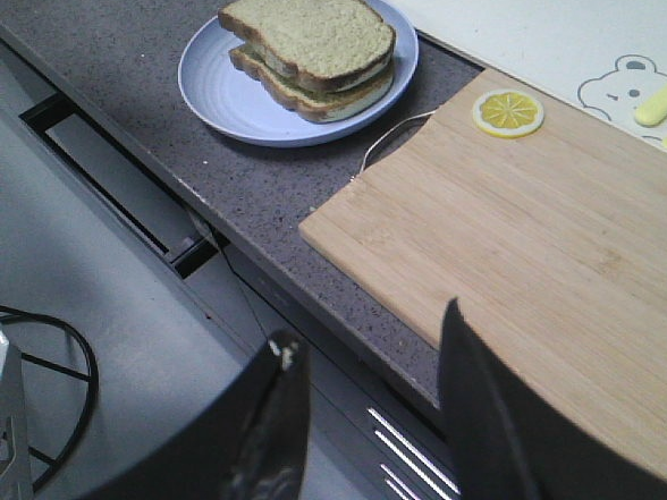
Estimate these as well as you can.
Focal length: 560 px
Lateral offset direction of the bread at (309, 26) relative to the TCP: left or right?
left
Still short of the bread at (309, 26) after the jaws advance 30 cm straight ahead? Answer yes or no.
yes
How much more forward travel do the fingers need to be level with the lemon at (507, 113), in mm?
368 mm
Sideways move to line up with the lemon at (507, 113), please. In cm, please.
right by 11.7 cm
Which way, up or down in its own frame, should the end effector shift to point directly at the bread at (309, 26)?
up
